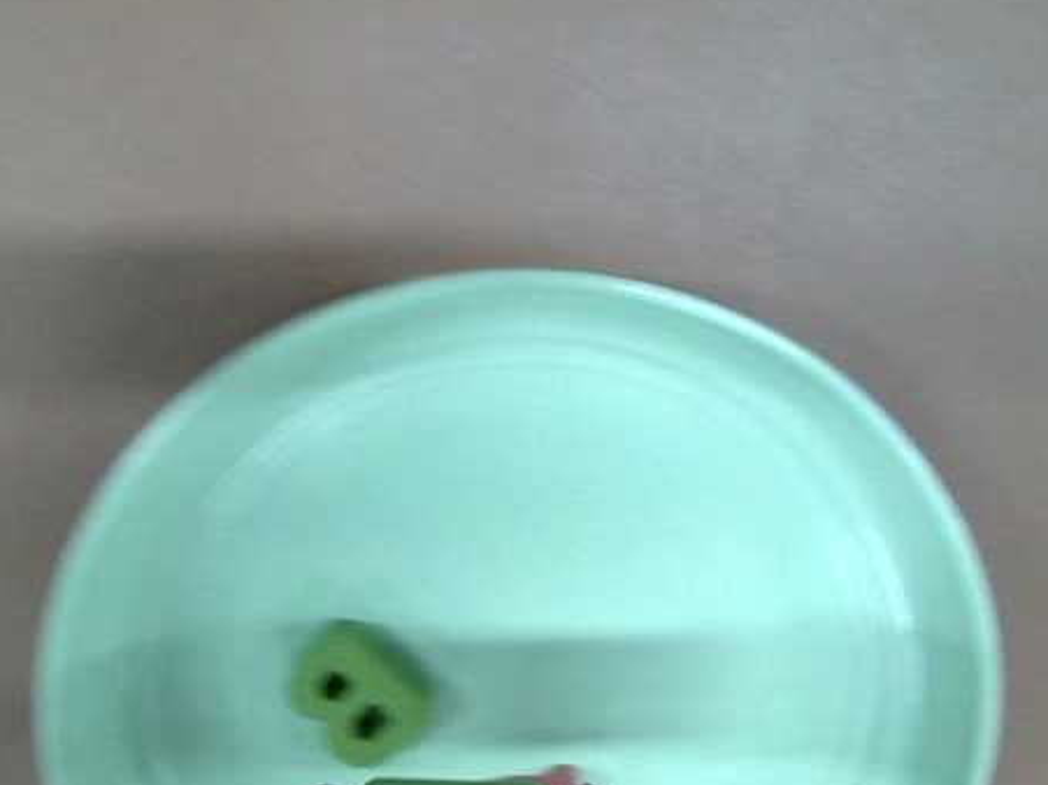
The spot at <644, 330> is 16 millimeters above the table.
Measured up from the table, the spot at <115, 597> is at 18 millimeters.
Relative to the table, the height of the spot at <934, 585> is 21 millimeters.
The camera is 189 millimeters above the table.
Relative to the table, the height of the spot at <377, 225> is 0 millimeters.
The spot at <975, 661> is 25 millimeters above the table.
